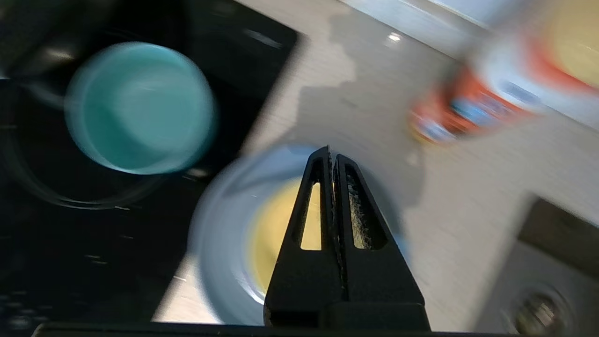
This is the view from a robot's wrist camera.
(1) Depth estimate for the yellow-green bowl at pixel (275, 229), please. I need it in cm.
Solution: about 28.9cm
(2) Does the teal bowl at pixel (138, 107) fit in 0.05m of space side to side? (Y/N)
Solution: N
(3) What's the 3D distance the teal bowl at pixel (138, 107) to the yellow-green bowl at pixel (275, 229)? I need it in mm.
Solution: about 175mm
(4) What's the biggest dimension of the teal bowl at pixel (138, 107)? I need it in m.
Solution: about 0.158m
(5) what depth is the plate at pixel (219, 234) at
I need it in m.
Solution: about 0.293m
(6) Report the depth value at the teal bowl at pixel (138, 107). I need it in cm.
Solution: about 28.9cm
